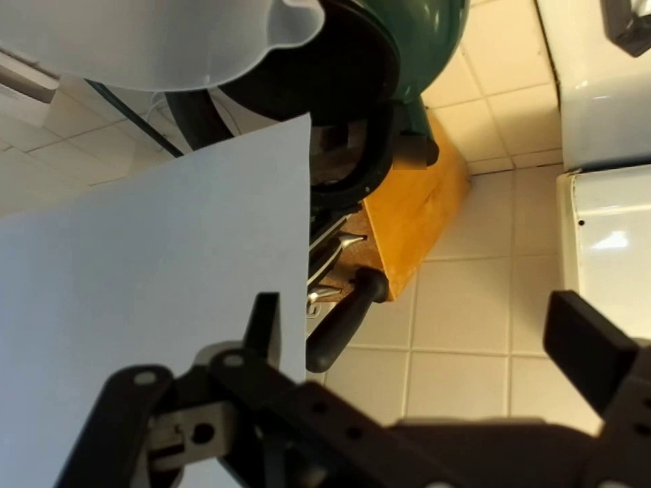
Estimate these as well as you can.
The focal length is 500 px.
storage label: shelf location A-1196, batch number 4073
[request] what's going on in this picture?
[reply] a robot gripper is over a tiled kitchen counter with a wooden knife block, a dark green container, a translucent plastic piece and a white sheet in view.
[request] camera to pixel (500, 392) distance pls
A rough figure will do. Spell it out.
[reply] Twenty-one inches.
[request] what is distance of the spot seen at (427, 43) to the camera
A rough figure will do. Spell it out.
[reply] Thirteen inches.
[request] distance from the spot seen at (427, 43) to pixel (428, 274)? A rough figure will do. Spell it out.
[reply] Fourteen inches.
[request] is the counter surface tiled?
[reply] yes, it's covered in light-coloured tiles.
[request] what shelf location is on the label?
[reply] A-1196
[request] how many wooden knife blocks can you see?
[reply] there is one wooden knife block.
[request] depth of pixel (428, 274)
A rough figure will do. Spell it out.
[reply] Twenty-five inches.
